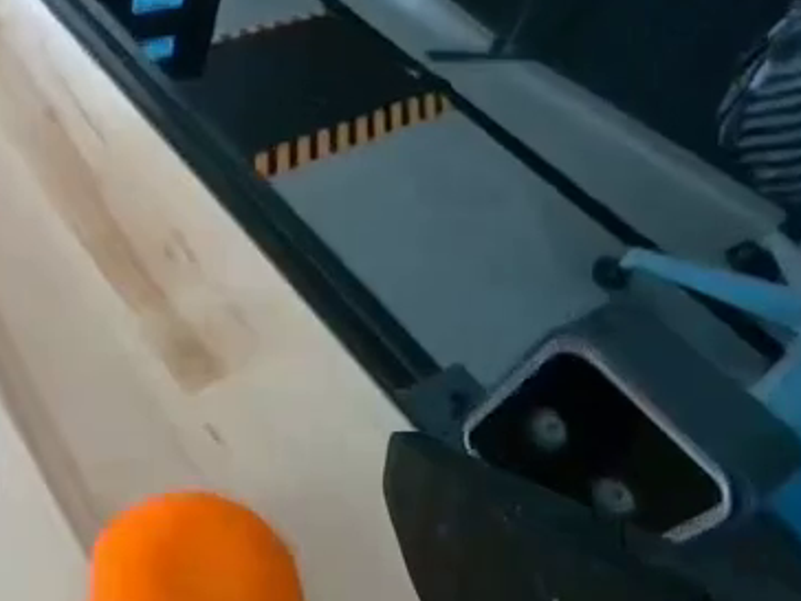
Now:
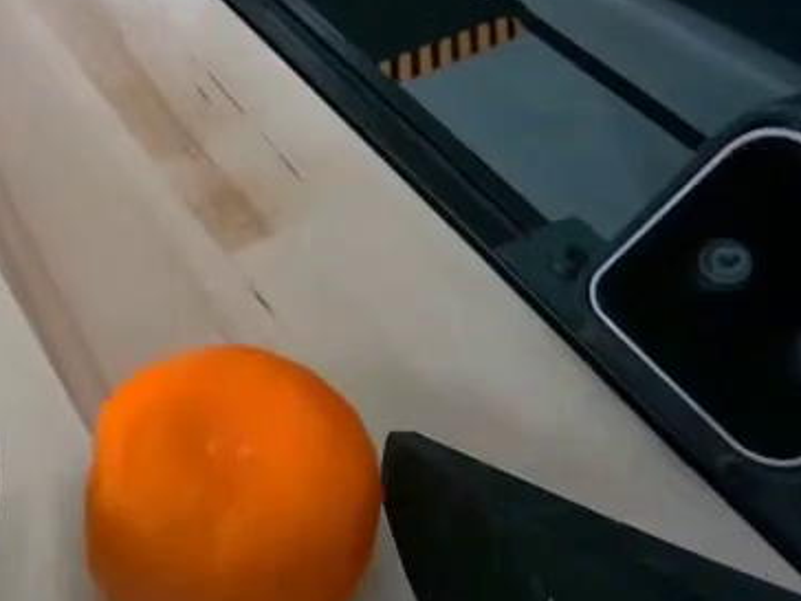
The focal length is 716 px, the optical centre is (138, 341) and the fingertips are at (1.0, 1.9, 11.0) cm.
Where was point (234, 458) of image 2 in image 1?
[201, 594]
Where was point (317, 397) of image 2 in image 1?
[263, 543]
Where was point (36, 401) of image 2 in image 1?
[40, 525]
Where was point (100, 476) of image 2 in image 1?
out of view
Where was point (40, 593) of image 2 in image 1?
out of view
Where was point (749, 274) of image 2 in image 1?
[565, 439]
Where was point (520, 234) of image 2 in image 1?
[418, 378]
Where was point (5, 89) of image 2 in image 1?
[3, 242]
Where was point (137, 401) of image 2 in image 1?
[126, 540]
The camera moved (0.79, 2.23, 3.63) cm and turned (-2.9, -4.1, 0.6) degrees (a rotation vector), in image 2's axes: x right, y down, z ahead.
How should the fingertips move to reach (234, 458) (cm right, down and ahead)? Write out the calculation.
Same point in image 1: (201, 594)
Lens distortion: small
With the camera's turn undone = (201, 594) rotated by (2.9, 4.1, -0.6) degrees = (254, 555)
Parallax in y = 555 - 458 = 97 px
Pixels from centre = 555 - 341 = 214 px
Depth = (focal length × move down - pixels from centre × move ahead) / parallax = (716 × 2.23 - 214 × 3.63) / 97 = (1596.68 - 776.82) / 97 = 819.86 / 97 = 8.5 cm
Right of the camera = (x - centre x) × depth / focal length = (234 - 138) × 8.5 / 716 = 1.1 cm
Down from the camera = (y - centre y) × depth / focal length = (458 - 341) × 8.5 / 716 = 1.4 cm
From the fingertips = (right, down, depth) - fingertips = (1.1, 1.4, 8.5) - (1.0, 1.9, 11.0) = (0.1, -0.5, -2.5) cm
Between the fingers? maybe
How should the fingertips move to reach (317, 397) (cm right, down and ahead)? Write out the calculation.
Same point in image 1: (263, 543)
Lens distortion: small
With the camera's turn undone = (263, 543) rotated by (2.9, 4.1, -0.6) degrees = (317, 506)
Parallax in y = 506 - 397 = 109 px
Pixels from centre = 506 - 341 = 165 px
Depth = (focal length × move down - pixels from centre × move ahead) / parallax = (716 × 2.23 - 165 × 3.63) / 109 = (1596.68 - 598.95) / 109 = 997.73 / 109 = 9.2 cm
Right of the camera = (x - centre x) × depth / focal length = (317 - 138) × 9.2 / 716 = 2.3 cm
Down from the camera = (y - centre y) × depth / focal length = (397 - 341) × 9.2 / 716 = 0.7 cm
From the fingertips = (right, down, depth) - fingertips = (2.3, 0.7, 9.2) - (1.0, 1.9, 11.0) = (1.3, -1.2, -1.8) cm
Between the fingers? maybe
